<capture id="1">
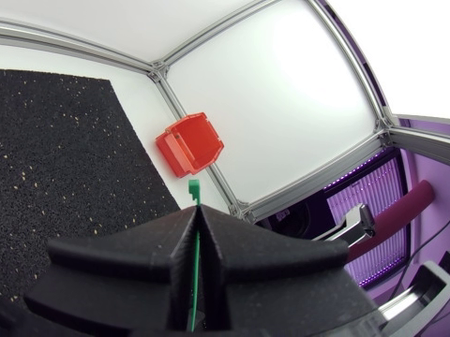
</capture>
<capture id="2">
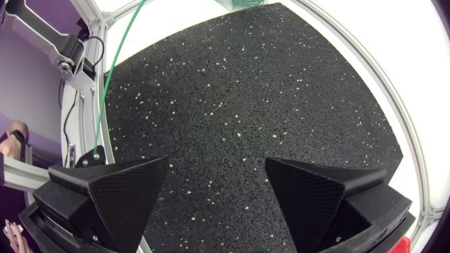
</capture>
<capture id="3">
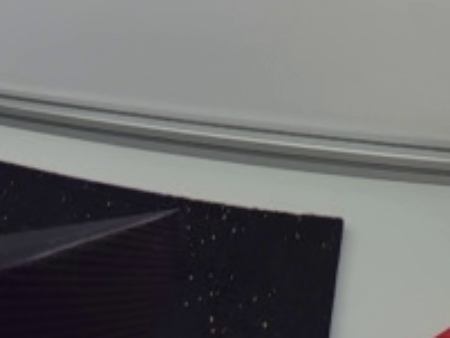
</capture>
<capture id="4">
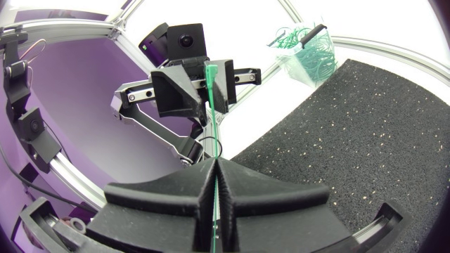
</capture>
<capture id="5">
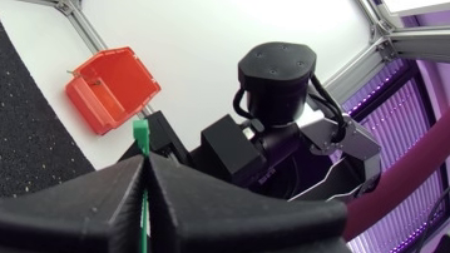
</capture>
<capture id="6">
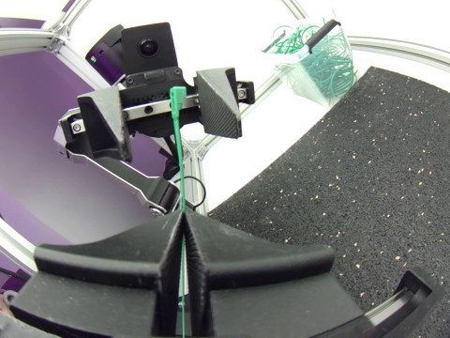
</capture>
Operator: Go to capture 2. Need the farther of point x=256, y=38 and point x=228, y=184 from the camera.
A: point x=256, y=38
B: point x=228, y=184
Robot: A
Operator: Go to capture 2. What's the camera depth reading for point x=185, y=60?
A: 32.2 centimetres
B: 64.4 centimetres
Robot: A
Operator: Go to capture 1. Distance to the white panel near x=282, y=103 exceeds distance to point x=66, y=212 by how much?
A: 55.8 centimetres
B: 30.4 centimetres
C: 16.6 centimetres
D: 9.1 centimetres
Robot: A
